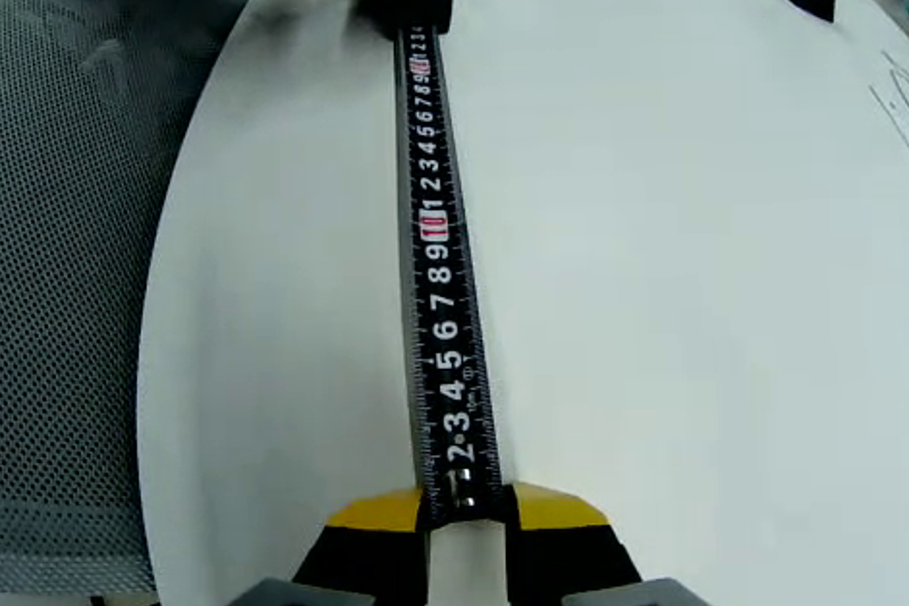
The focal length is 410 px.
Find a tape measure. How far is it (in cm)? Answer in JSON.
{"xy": [450, 396], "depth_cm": 12.4}
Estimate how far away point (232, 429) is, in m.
0.137
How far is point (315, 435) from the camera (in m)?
0.136
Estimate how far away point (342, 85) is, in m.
0.197
